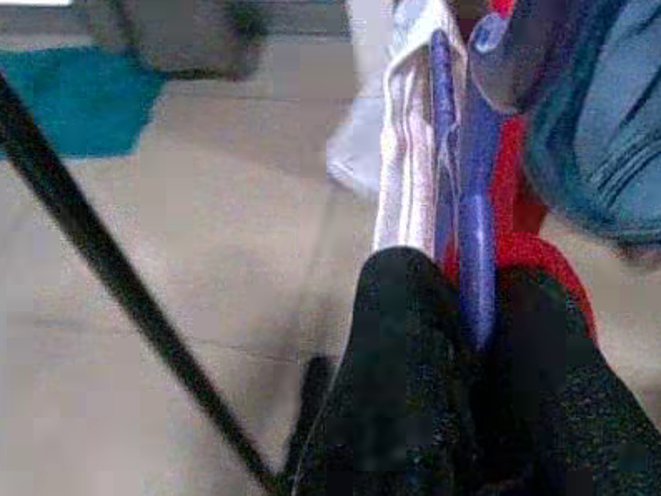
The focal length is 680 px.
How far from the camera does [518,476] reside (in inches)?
2.40

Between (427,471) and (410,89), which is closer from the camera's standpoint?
(427,471)

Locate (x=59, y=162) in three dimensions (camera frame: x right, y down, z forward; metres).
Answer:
(-0.147, -0.047, 0.385)

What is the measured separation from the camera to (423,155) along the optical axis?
0.14 metres

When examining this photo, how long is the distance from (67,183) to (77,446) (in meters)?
0.62

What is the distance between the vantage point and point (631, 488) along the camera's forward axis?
0.179 feet

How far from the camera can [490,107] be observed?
0.07 meters

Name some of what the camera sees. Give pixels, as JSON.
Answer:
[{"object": "purple hanger", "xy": [468, 188]}]

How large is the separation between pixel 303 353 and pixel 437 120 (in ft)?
2.62

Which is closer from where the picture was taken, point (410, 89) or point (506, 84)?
point (506, 84)

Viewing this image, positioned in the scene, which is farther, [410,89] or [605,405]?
[410,89]

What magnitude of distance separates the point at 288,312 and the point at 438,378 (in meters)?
0.90

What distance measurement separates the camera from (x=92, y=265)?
42.6 cm

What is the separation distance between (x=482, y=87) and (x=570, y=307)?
28 mm

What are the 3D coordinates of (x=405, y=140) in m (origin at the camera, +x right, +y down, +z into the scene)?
(0.017, -0.023, 0.144)

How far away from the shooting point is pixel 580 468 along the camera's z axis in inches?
2.26

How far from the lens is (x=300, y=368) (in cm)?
90.9

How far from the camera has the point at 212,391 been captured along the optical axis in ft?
1.80
